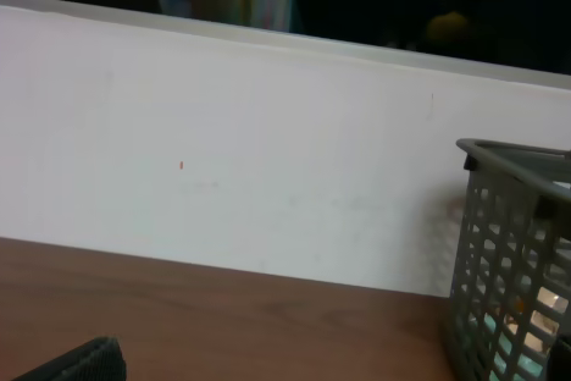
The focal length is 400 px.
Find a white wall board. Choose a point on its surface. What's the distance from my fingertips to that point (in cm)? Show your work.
Where the fingertips would meet: pixel (307, 360), depth ≈ 9.5 cm
White wall board: pixel (312, 194), depth ≈ 63.2 cm
Forward = object depth − fingertip depth = 63.2 − 9.5 = 53.7 cm
Right of the fingertips ≈ 0.4 cm
Down from the fingertips ≈ -7.3 cm
Straight-line distance = √(forward² + right² + down²) = √(53.7² + 0.4² + (-7.3)²) = 54.2 cm
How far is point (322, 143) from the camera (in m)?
0.604
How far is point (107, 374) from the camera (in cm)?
7.1
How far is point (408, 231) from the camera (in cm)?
64.9
